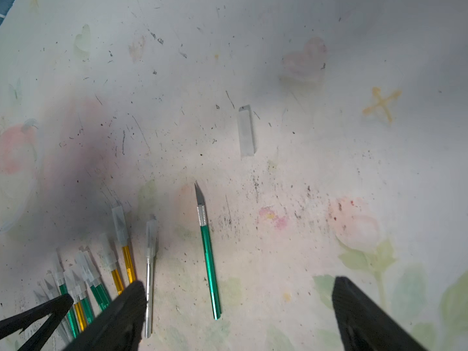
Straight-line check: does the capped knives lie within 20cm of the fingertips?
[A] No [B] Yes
[A] No

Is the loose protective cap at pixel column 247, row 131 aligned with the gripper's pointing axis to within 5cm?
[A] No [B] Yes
[B] Yes

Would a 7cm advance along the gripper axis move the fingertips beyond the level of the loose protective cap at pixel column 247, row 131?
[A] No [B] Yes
[A] No

